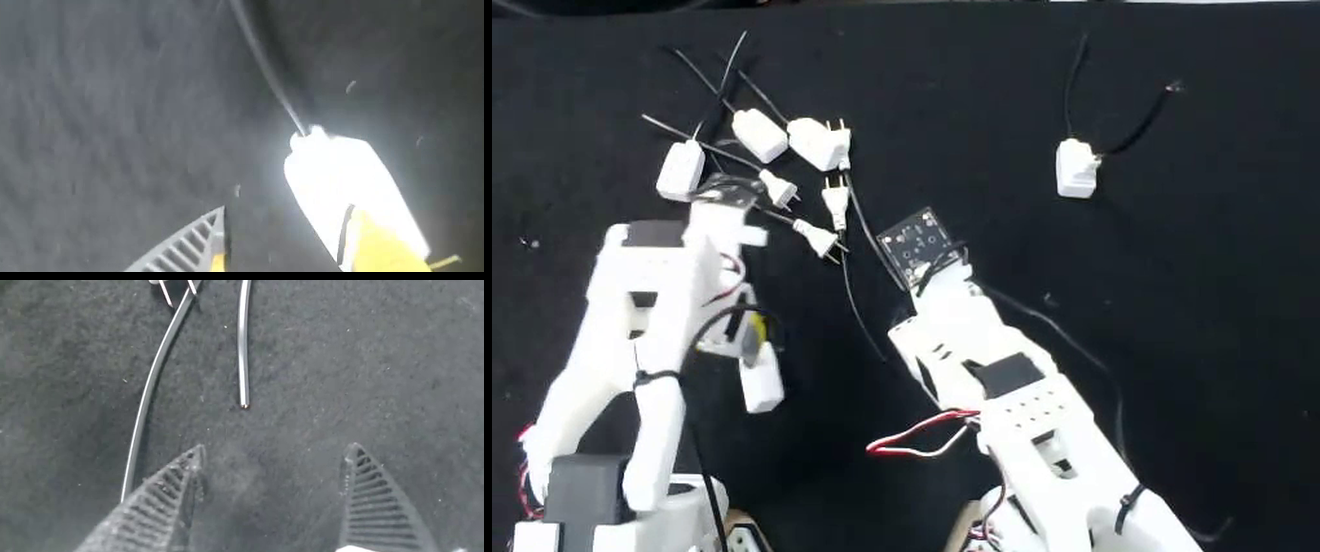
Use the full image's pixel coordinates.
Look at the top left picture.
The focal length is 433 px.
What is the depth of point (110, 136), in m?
0.140
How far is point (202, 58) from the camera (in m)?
0.130
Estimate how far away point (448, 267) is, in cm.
17.6
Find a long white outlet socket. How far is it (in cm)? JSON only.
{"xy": [347, 187], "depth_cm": 15.4}
